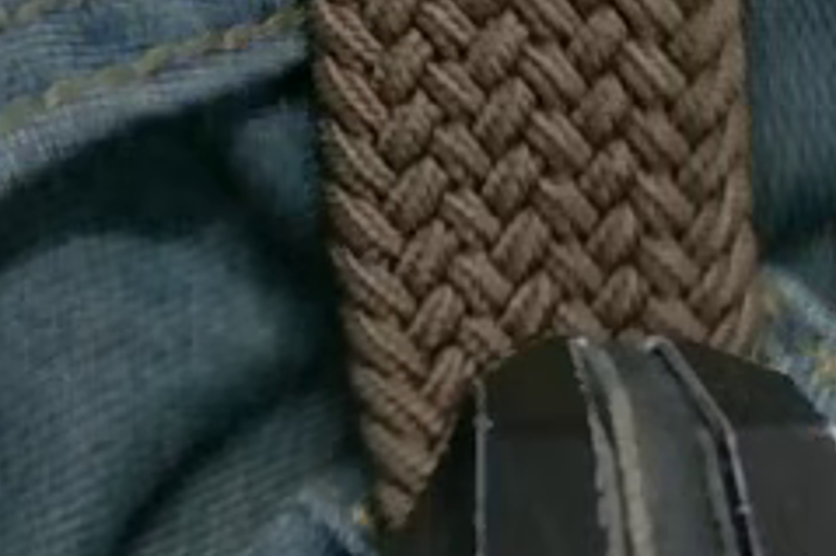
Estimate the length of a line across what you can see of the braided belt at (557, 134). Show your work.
Physical size ≈ 2.8 cm
Edges: (327, 149), (746, 122)
Size in pixels = √((746 - 327)² + (149 - 122)²) = 420 px
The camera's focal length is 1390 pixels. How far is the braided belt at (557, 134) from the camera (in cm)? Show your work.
Distance from the camera = focal length · physical size / size in pixels = 1390 · 2.8 / 420 = 9.3 cm
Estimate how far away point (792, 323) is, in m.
0.103
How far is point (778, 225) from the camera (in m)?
0.103
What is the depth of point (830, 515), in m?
0.068
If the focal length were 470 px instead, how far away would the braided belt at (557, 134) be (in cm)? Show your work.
Distance from the camera = focal length · physical size / size in pixels = 470 · 2.8 / 420 = 3.1 cm
